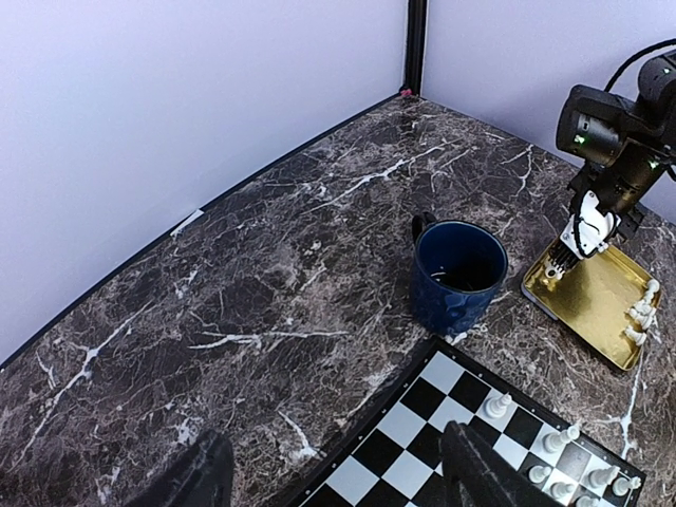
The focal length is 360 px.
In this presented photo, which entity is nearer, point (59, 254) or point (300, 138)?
point (59, 254)

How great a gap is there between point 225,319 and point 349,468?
20.6cm

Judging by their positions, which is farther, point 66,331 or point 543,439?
point 66,331

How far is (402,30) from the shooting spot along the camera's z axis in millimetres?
662

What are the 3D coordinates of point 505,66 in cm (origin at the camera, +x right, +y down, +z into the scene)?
(34.9, -37.4, 59.4)

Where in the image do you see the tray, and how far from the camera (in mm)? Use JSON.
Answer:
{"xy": [596, 301], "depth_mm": 360}

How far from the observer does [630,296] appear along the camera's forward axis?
358mm

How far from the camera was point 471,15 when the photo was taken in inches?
22.65

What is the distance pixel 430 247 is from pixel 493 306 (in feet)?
0.350

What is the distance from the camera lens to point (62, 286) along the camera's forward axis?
1.317ft

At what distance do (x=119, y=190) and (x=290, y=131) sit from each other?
303 millimetres

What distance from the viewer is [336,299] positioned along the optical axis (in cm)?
39.6

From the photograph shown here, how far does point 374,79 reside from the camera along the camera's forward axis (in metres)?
0.687

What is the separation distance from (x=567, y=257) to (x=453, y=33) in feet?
1.776

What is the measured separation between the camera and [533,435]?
26.2cm

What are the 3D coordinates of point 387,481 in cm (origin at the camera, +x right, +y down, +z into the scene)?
(4.7, 18.4, 25.4)

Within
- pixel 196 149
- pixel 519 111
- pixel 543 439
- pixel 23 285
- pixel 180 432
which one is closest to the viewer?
pixel 543 439

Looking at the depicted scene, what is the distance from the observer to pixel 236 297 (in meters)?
0.403
